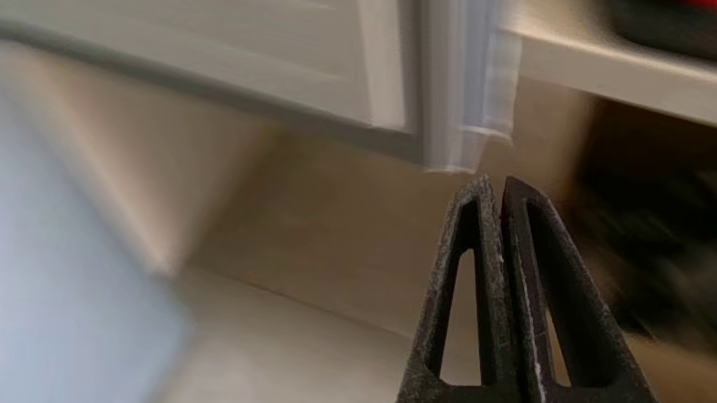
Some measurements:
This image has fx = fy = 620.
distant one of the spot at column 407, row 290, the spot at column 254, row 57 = The spot at column 407, row 290.
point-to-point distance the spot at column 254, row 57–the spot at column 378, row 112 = 9 cm.
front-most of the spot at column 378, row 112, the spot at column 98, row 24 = The spot at column 378, row 112.
